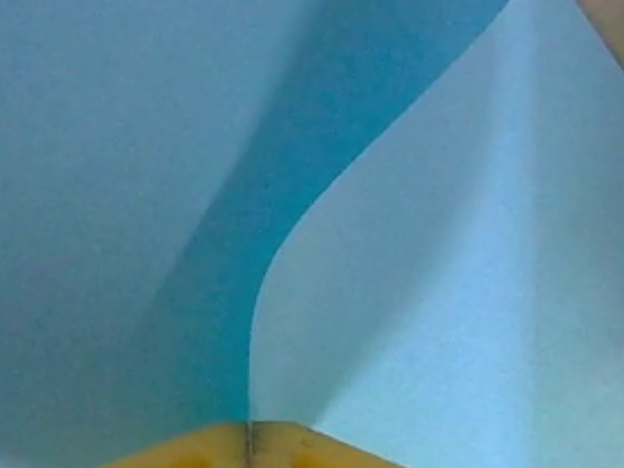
what depth is the point at column 161, row 5 at
Use cm. Approximately 9.2 cm.
Depth estimate for the point at column 221, row 266, please. Use cm. 9.9 cm.
How far away does the point at column 174, row 92 sit from the point where this was shot in cm? Estimated at 9.4 cm.
What's the distance to the point at column 67, row 422 from the camera position in cm? Looks like 9.3 cm.
Give me the depth of the point at column 420, row 172. Use cm. Close to 11.0 cm.
